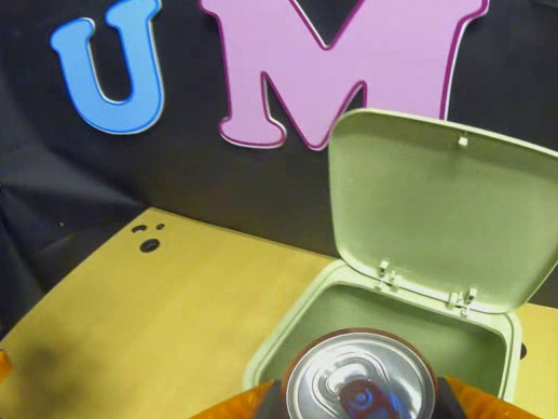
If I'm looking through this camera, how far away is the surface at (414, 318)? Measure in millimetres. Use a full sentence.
The z-distance from the camera to the surface at (414, 318) is 337 mm.
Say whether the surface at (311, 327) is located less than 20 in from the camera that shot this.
Yep.
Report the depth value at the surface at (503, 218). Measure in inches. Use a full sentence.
The distance between the lens and the surface at (503, 218) is 8.0 in.
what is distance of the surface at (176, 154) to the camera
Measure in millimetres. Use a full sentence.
From where the picture was taken, the surface at (176, 154) is about 661 mm away.
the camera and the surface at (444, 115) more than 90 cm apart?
Nope.
